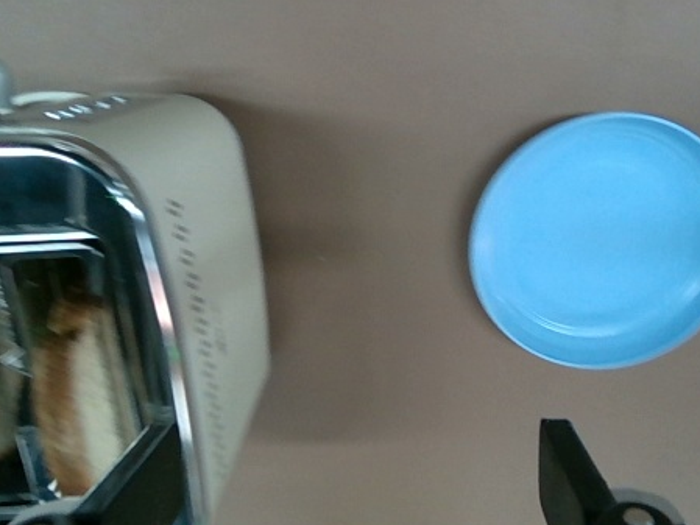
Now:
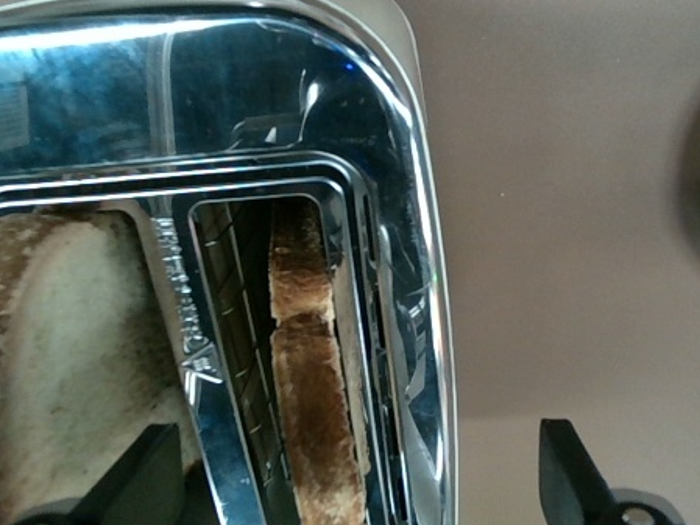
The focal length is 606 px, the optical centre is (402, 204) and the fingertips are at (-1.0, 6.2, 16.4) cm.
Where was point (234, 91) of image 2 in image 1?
[28, 193]
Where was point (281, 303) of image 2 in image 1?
[61, 322]
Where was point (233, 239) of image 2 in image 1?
[53, 281]
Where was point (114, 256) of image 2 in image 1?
out of view
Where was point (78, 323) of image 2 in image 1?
out of view
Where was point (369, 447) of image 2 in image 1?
[119, 421]
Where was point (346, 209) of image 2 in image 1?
[106, 266]
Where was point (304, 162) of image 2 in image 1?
[75, 237]
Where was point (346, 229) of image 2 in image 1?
[106, 278]
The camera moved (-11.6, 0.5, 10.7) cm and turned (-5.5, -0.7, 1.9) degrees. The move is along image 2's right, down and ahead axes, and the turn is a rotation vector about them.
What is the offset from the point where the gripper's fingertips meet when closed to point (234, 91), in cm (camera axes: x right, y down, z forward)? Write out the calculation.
Same point in image 1: (28, 193)
Lens distortion: small
With the camera's turn undone = (28, 193) rotated by (5.5, 0.7, -1.9) degrees = (35, 147)
Shift in x = 35 − 234 = -199 px
Pixels from centre = 35 − 402 = -367 px
Depth = (focal length × move right − pixels from centre × move ahead) ÷ shift = (606 × (-11.6) − (-367) × 10.7) ÷ (-199) = (-7029.6 − (-3926.9)) ÷ (-199) = -3102.7 ÷ (-199) = 15.6 cm
Right of the camera = (x − centre x) × depth ÷ focal length = (234 − 402) × 15.6 ÷ 606 = -4.3 cm
Down from the camera = (y − centre y) × depth ÷ focal length = (91 − 204) × 15.6 ÷ 606 = -2.9 cm
From the fingertips = (right, down, depth) − fingertips = (-4.3, -2.9, 15.6) − (-1.0, 6.2, 16.4) = (-3.3, -9.1, -0.8) cm
Would the fingertips close on that exact spot? no
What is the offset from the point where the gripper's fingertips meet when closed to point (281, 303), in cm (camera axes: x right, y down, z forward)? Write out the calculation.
Same point in image 1: (61, 322)
Lens distortion: small
With the camera's turn undone = (61, 322) rotated by (5.5, 0.7, -1.9) degrees = (79, 273)
Shift in x = 79 − 281 = -202 px
Pixels from centre = 79 − 402 = -323 px
Depth = (focal length × move right − pixels from centre × move ahead) ÷ shift = (606 × (-11.6) − (-323) × 10.7) ÷ (-202) = (-7029.6 − (-3456.1)) ÷ (-202) = -3573.5 ÷ (-202) = 17.7 cm
Right of the camera = (x − centre x) × depth ÷ focal length = (281 − 402) × 17.7 ÷ 606 = -3.5 cm
Down from the camera = (y − centre y) × depth ÷ focal length = (303 − 204) × 17.7 ÷ 606 = 2.9 cm
From the fingertips = (right, down, depth) − fingertips = (-3.5, 2.9, 17.7) − (-1.0, 6.2, 16.4) = (-2.5, -3.3, 1.3) cm
Would the fingertips close on that exact spot? no
